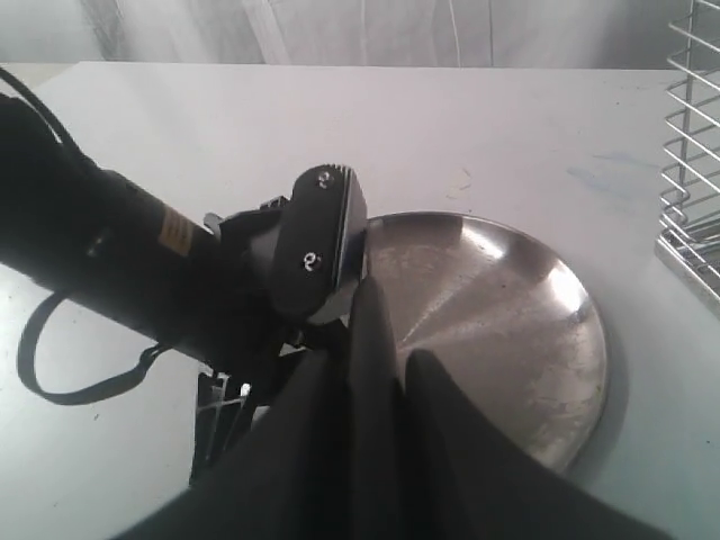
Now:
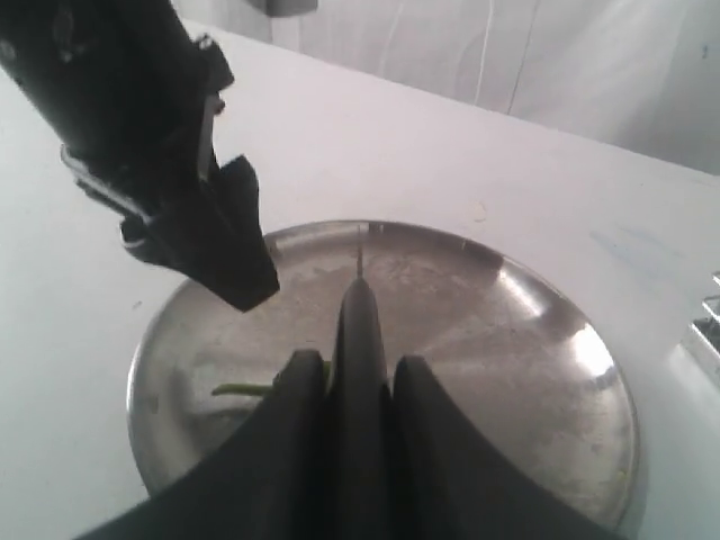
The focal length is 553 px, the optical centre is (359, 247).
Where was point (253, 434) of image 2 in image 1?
on the gripper
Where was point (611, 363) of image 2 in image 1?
[586, 296]
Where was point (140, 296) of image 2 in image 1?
hidden
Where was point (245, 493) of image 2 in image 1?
on the gripper
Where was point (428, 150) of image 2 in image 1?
[413, 129]
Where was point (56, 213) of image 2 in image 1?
hidden
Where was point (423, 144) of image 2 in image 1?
[408, 124]
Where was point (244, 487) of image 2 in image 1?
on the gripper
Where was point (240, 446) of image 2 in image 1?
on the gripper
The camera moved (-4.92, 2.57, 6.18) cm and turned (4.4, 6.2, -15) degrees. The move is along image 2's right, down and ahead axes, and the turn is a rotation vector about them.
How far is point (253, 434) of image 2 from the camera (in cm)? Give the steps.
Same point in image 1: it moves with the camera, so can't triangulate
Depth by eye ≈ 8.0 cm
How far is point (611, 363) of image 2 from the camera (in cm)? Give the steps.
Same point in image 1: (586, 296)
Lens distortion: small
Without the rotation = (586, 296) rotated by (-4.4, -6.2, 15) degrees = (497, 385)
Disparity in x = 497 - 611 = -114 px
Pixels from centre = 497 - 359 = 138 px
Depth = (focal length * move right - pixels from centre * move ahead) / disparity = (553 * (-4.92) - 138 * 6.18) / (-114) = (-2720.76 - 852.84) / (-114) = -3573.6 / (-114) = 31.3 cm
